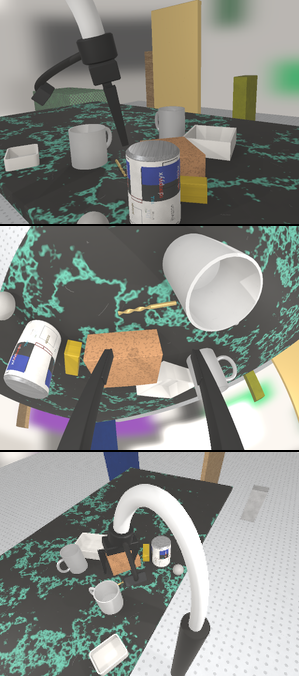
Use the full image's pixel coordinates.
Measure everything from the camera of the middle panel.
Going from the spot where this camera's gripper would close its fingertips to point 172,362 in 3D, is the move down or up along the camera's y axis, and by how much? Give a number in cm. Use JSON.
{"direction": "down", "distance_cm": 4.3}

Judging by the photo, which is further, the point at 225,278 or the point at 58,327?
the point at 58,327

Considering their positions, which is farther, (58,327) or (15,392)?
(15,392)

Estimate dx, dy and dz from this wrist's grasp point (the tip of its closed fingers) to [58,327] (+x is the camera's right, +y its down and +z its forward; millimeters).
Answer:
(-155, -35, 47)

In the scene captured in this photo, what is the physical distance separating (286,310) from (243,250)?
27.0 cm

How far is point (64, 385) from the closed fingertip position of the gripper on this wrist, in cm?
36.5

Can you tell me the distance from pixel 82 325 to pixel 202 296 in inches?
7.41

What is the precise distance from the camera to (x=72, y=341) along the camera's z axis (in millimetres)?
229

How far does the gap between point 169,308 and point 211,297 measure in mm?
69

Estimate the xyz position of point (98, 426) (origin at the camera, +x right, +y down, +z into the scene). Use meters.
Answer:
(-0.677, 1.183, 1.557)

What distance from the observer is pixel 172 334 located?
26.1cm

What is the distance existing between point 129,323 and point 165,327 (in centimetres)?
6.3

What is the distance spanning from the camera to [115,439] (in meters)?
1.36

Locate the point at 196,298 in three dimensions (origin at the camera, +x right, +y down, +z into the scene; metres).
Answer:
(0.061, -0.050, 0.172)

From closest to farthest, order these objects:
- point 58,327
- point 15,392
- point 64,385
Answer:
1. point 58,327
2. point 64,385
3. point 15,392

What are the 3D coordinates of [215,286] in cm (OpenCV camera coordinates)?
(9.0, -7.0, 16.9)

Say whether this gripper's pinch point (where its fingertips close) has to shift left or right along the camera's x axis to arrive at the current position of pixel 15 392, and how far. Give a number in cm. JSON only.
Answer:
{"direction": "left", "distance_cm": 61.3}

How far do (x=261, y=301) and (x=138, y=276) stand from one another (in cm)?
25.3

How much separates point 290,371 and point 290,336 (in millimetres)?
872

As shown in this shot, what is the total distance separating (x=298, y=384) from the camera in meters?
0.70

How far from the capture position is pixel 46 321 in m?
0.19

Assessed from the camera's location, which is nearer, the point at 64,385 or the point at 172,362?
the point at 172,362

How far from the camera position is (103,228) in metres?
0.11

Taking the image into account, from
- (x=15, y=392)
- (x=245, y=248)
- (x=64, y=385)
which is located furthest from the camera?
(x=15, y=392)

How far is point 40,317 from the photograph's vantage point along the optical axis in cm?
18.1

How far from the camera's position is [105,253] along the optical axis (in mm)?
137

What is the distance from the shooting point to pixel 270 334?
32.9 centimetres
